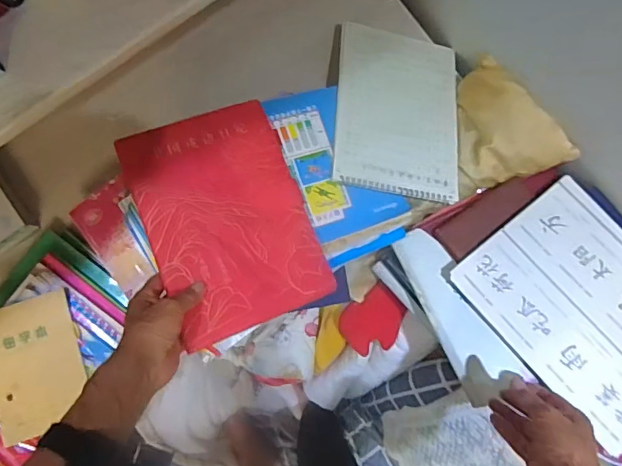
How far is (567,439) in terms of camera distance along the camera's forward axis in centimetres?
50.4

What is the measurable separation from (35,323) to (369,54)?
0.62m

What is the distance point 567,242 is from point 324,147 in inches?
14.15

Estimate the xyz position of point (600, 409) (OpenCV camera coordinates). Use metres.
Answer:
(0.371, 0.225, 0.669)

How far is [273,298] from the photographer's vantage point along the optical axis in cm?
60.3

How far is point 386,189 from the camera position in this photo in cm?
68.8

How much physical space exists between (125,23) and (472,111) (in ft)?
1.67

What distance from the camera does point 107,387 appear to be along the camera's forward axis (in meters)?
0.44

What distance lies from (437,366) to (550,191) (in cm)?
37.8

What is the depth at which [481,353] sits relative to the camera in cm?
72.0

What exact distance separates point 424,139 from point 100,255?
0.51 metres

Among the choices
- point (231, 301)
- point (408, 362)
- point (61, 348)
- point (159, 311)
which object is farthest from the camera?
point (408, 362)

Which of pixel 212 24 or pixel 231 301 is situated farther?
pixel 212 24

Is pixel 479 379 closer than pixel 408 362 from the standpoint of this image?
Yes

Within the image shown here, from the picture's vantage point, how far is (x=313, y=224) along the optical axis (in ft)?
2.18

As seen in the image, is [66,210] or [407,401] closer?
[66,210]

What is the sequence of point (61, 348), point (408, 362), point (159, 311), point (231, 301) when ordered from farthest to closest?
point (408, 362)
point (61, 348)
point (231, 301)
point (159, 311)

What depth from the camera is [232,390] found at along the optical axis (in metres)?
1.18

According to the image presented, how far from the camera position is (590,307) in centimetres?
68.2

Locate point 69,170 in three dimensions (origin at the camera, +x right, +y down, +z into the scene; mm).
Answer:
(-377, -99, 725)

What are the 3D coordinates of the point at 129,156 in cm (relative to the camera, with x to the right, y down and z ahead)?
(-23.3, -9.9, 59.8)

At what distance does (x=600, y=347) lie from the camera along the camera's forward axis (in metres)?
0.68

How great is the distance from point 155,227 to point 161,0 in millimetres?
272
